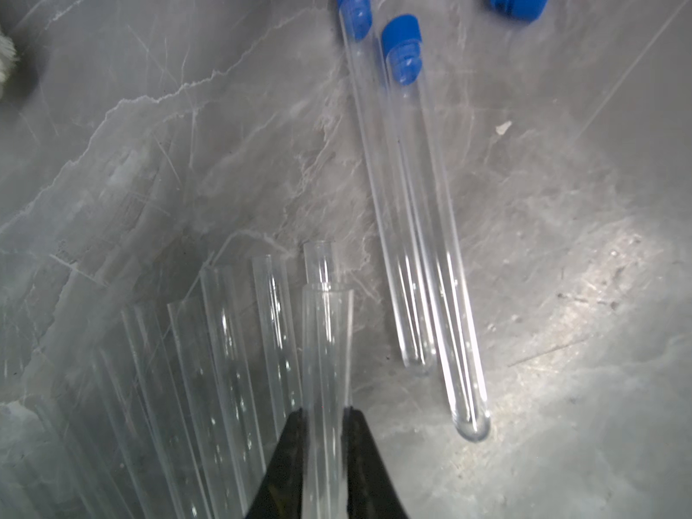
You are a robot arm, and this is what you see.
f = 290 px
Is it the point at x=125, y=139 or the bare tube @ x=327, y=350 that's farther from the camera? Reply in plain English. Of the pair the point at x=125, y=139 and the bare tube @ x=327, y=350, the one farther out is the point at x=125, y=139.
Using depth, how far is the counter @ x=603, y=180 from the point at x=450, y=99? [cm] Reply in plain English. A straight line from the counter @ x=603, y=180 to the point at x=450, y=99 would be 7 cm long.
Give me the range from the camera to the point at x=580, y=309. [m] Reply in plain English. The range from the camera to the point at x=580, y=309 is 0.12 m.
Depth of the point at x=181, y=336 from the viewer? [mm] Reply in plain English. In this image, the depth of the point at x=181, y=336 is roughly 154 mm.
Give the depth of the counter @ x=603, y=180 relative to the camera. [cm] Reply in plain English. The camera sees the counter @ x=603, y=180 at a depth of 11 cm.
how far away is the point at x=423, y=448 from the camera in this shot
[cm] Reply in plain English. Looking through the camera, the point at x=423, y=448 is about 13 cm away.
